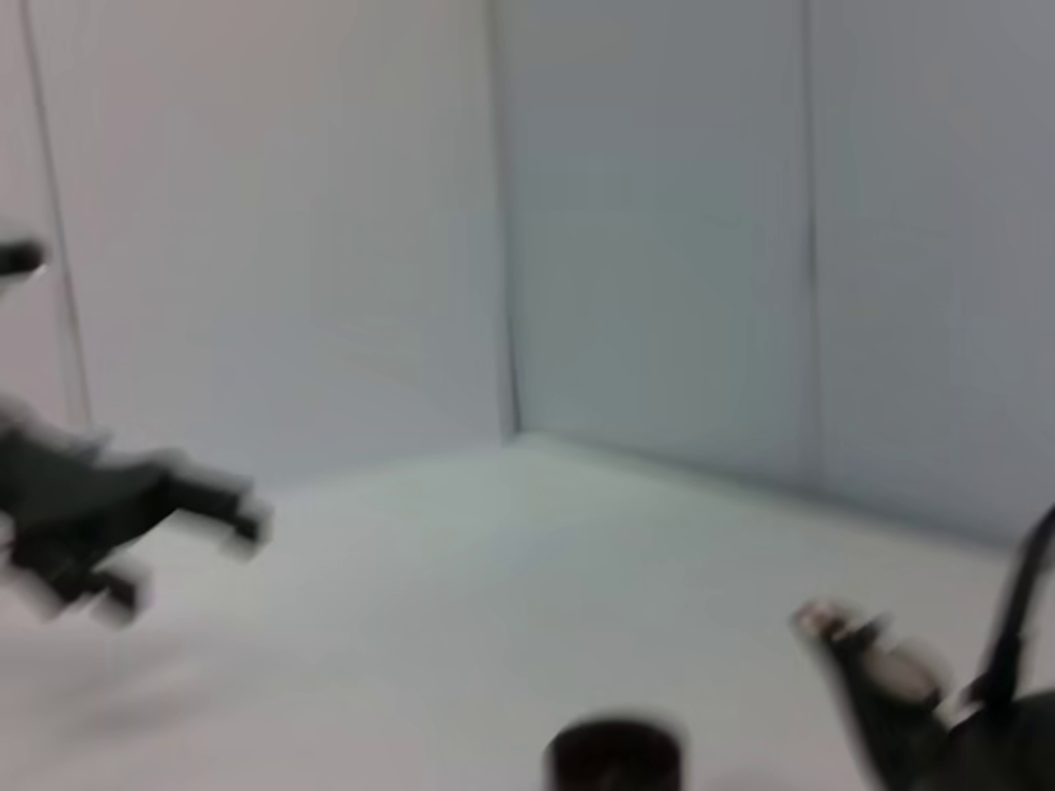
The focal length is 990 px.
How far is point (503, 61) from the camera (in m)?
0.96
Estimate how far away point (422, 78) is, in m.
0.93
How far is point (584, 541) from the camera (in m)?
0.71
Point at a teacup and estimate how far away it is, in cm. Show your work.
Position in the image: (614, 755)
Edges: (546, 752), (683, 752)
Size in pixels = 683 - 546 = 137 px
Real size ≈ 4.9 cm
Distance from the camera = focal length * real size / size in pixels = 990 * 4.9 / 137 = 35.4 cm
